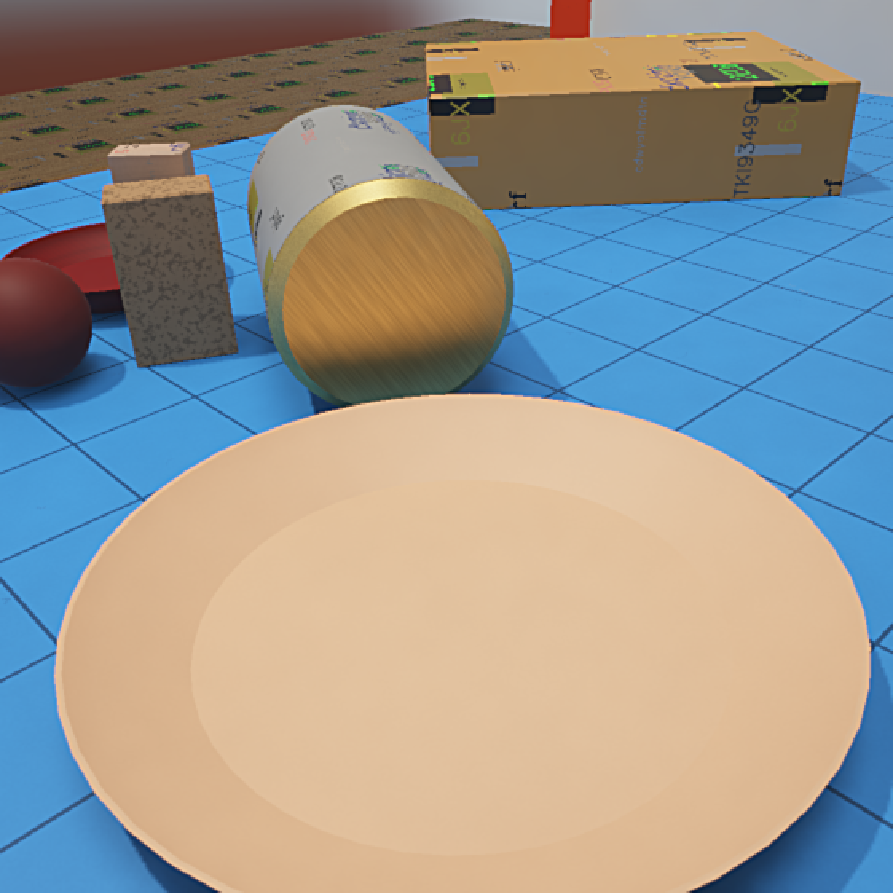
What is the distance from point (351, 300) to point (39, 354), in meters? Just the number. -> 0.11
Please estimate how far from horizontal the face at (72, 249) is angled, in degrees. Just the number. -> 42
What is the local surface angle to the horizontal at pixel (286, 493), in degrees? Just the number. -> 29
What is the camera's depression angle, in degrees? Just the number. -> 31
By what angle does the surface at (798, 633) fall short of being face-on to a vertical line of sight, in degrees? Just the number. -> 30
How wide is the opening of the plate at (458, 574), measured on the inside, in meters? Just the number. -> 0.16
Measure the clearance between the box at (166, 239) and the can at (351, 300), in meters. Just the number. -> 0.01
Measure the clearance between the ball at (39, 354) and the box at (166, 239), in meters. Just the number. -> 0.01
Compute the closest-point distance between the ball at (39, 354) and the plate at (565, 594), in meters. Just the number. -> 0.09
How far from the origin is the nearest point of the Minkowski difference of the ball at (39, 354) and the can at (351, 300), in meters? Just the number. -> 0.06
